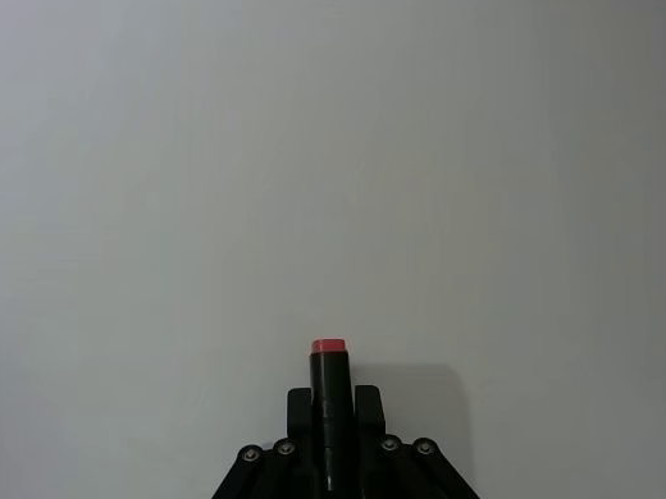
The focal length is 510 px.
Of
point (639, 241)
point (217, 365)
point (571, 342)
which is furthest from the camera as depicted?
point (639, 241)

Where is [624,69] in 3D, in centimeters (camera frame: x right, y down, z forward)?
(15.8, -9.8, 27.7)

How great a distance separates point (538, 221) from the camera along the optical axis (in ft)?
0.77

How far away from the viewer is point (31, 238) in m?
0.20

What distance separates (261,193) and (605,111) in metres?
0.18

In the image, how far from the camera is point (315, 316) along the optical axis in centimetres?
20.5

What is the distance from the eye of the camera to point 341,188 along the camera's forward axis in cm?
22.9

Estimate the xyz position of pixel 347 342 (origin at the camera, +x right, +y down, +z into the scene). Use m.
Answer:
(0.006, 0.037, 0.203)

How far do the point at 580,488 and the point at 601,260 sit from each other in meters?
0.10

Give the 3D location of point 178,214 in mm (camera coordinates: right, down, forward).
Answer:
(-66, -15, 215)

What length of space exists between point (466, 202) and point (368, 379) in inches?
3.70

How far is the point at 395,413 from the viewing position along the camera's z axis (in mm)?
194

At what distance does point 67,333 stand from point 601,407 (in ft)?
0.70

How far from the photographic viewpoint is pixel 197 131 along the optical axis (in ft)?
0.76

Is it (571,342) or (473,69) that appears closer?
(571,342)

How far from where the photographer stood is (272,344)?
199 millimetres

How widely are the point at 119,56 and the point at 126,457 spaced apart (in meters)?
0.18

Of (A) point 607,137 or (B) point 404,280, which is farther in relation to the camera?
(A) point 607,137

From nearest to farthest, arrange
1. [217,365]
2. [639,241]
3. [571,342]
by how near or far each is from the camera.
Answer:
[217,365] → [571,342] → [639,241]

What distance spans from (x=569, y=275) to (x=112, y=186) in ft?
0.67

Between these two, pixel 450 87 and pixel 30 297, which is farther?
pixel 450 87

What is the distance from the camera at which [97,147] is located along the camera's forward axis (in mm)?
223

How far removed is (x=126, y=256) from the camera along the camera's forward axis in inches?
8.09
